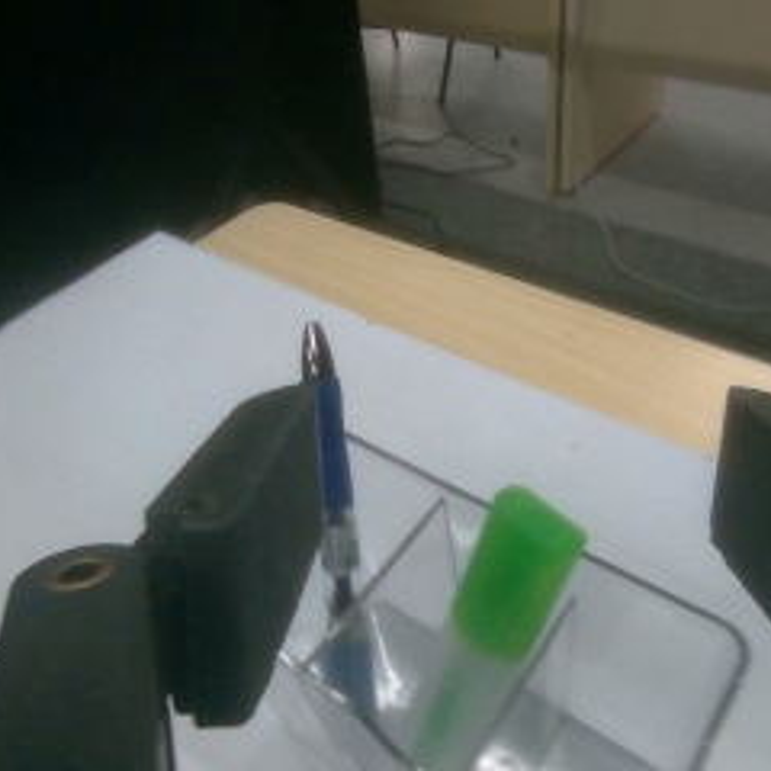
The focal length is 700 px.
To end up at the green highlighter located at (528, 547), should the pen located at (338, 557) be nudged left or right?
Right
Compared with 0.99 cm, is the green highlighter located at (528, 547) narrower? (yes/no)
No
